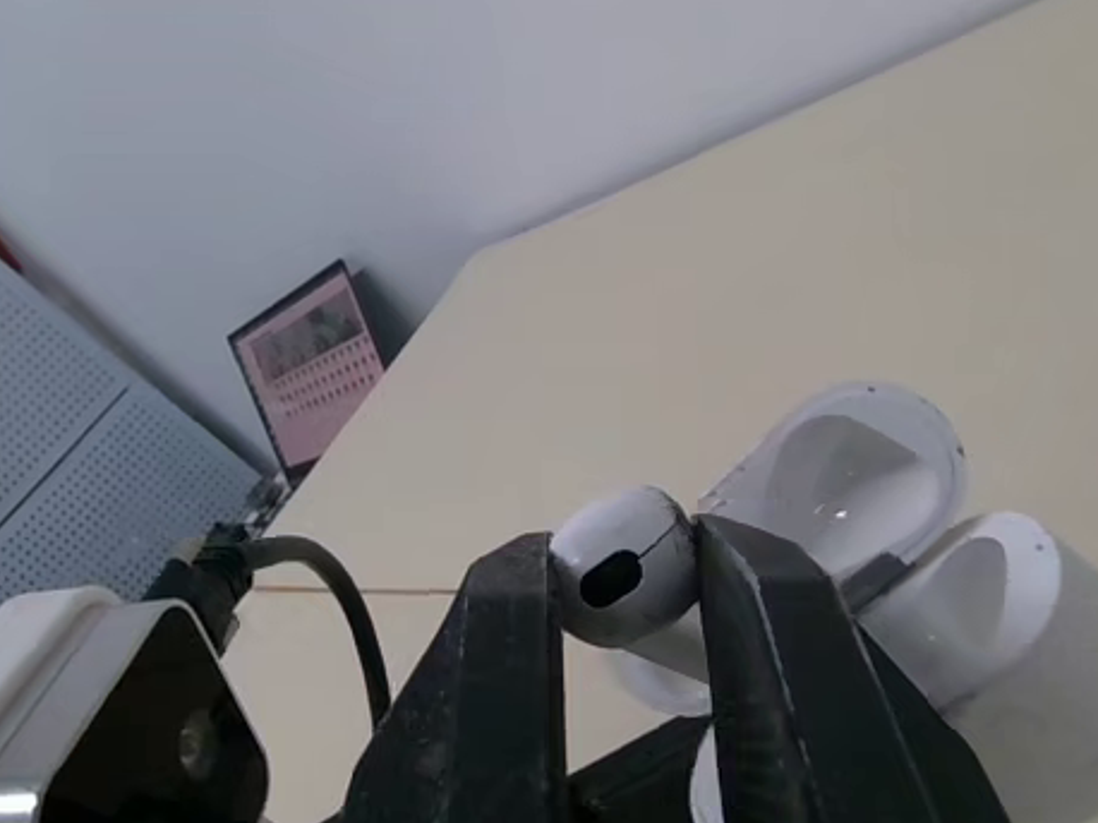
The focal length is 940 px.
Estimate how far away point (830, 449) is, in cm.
9.9
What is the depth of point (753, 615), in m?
0.078
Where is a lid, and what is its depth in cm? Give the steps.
Pixel: (857, 478)
Edge pixels: (784, 423), (916, 556)
Span in the image = √((916 - 784)² + (556 - 423)²) = 187 px
True span ≈ 2.0 cm
Depth = focal length · true span / span in the image = 940 · 2.0 / 187 = 10.1 cm
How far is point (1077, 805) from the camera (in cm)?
8.8
